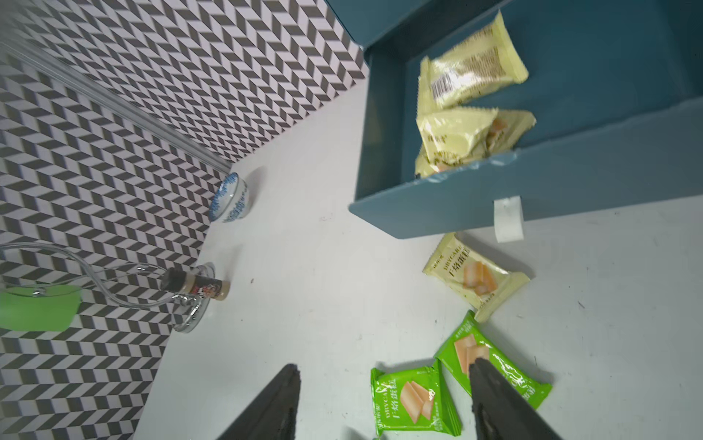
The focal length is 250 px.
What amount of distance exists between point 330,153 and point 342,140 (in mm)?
33

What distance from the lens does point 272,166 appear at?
58.1 centimetres

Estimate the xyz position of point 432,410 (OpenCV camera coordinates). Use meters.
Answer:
(0.057, 0.143, 0.207)

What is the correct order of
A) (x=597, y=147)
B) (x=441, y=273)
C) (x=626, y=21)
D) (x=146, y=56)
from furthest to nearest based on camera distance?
(x=146, y=56) → (x=441, y=273) → (x=626, y=21) → (x=597, y=147)

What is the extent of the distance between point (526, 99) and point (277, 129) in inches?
24.13

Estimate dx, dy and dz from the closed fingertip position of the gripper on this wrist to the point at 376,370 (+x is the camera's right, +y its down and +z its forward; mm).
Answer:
(8, 87, 160)

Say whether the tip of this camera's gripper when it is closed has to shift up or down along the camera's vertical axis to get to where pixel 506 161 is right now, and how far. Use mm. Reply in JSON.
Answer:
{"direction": "up", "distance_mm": 81}

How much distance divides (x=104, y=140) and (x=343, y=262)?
0.689 m

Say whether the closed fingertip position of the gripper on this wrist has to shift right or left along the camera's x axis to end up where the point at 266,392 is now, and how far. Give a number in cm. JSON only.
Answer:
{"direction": "left", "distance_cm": 3.5}

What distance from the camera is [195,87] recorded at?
566mm

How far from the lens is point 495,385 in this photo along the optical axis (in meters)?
0.074

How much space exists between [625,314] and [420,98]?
20.9 centimetres

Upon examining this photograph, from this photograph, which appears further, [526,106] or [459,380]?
[459,380]

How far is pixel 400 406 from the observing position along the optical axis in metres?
0.224

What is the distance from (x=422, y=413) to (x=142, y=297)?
2.333ft

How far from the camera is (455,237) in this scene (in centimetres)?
25.2

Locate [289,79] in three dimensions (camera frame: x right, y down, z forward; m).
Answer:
(-0.159, -0.298, 0.525)

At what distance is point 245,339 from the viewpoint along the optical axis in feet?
1.347

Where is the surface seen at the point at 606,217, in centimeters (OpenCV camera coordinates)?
(19.0, -0.8, 19.3)

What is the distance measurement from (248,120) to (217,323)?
462 millimetres

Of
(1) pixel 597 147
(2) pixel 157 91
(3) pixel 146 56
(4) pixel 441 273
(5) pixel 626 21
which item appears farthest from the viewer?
(2) pixel 157 91

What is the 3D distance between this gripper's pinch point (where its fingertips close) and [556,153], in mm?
116

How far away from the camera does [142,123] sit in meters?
0.639

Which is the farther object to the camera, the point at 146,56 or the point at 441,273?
the point at 146,56

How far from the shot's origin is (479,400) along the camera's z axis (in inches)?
3.14

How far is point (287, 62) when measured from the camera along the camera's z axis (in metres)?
0.493

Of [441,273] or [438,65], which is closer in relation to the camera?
[438,65]
